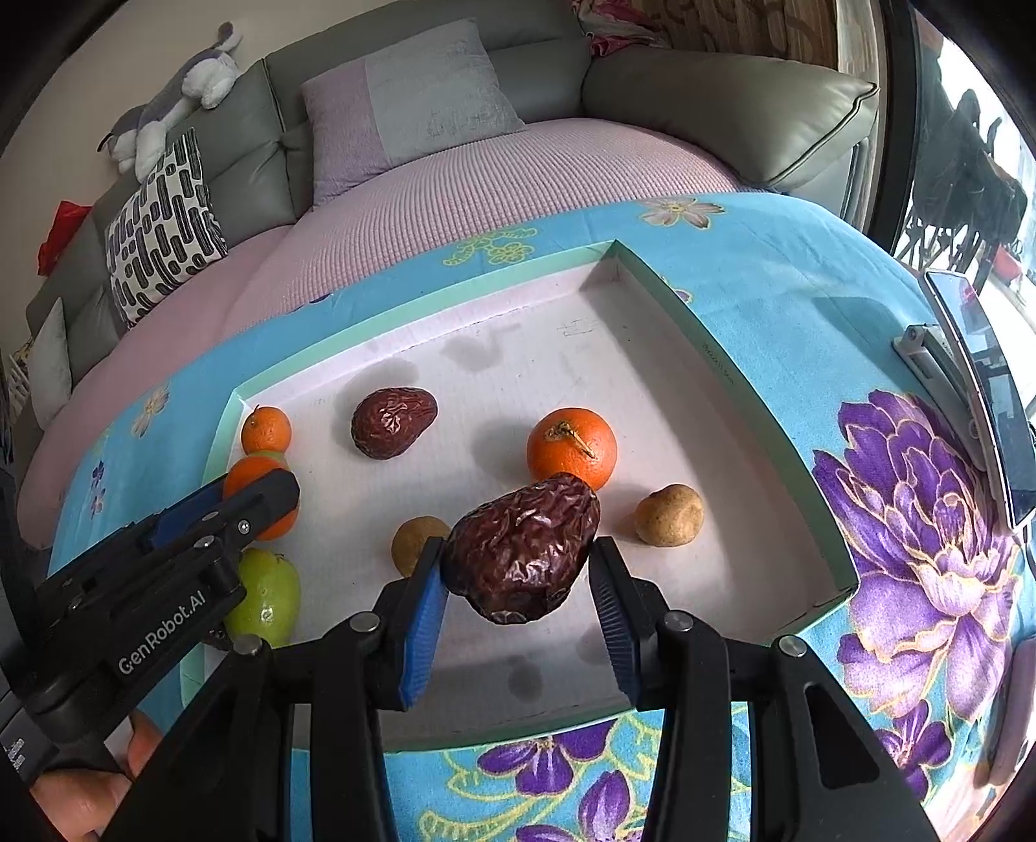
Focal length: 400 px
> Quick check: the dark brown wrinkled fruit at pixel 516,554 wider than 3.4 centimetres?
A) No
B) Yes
B
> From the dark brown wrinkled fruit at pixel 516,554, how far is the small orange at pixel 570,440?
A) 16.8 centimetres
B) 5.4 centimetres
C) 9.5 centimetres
B
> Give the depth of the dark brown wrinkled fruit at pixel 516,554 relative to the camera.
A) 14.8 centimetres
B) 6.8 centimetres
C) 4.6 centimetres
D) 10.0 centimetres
D
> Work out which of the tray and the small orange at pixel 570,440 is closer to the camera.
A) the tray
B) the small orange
B
